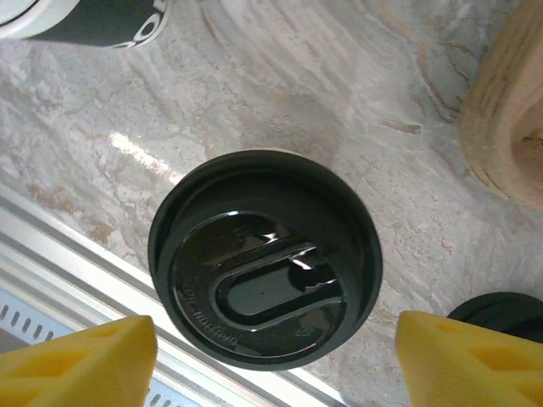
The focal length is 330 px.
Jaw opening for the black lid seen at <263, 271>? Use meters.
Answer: I'd estimate 0.080 m.
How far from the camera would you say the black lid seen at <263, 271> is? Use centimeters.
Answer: Approximately 11.1 cm.
